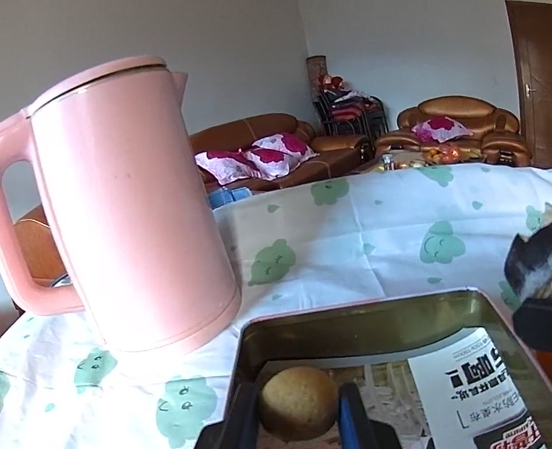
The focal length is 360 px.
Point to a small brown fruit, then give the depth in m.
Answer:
(298, 410), 0.096 m

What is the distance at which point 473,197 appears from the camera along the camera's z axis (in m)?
0.37

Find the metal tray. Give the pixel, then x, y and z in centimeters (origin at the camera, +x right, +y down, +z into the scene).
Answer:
(367, 323), at (5.5, 5.9, 20.4)

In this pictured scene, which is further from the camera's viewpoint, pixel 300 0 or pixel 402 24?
pixel 300 0

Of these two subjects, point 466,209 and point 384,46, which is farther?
point 384,46

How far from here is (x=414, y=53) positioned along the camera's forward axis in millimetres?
3740

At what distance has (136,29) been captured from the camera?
2.48m

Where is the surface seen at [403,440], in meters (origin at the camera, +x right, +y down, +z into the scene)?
(0.065, 0.108, 0.149)

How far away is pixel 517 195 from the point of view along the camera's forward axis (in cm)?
36.5

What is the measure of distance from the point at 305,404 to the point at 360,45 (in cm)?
473.8

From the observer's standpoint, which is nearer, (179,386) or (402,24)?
(179,386)

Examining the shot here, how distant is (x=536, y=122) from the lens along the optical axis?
323.8 centimetres

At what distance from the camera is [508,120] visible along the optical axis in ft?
10.10

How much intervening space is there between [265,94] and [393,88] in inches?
61.70

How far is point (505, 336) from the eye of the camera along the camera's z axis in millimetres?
155

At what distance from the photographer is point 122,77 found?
216mm

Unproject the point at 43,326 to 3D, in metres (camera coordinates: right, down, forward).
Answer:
(-0.250, 0.093, 0.309)

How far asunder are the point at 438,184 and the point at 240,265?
0.25 m

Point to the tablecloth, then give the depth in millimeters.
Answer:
(402, 232), 360 millimeters
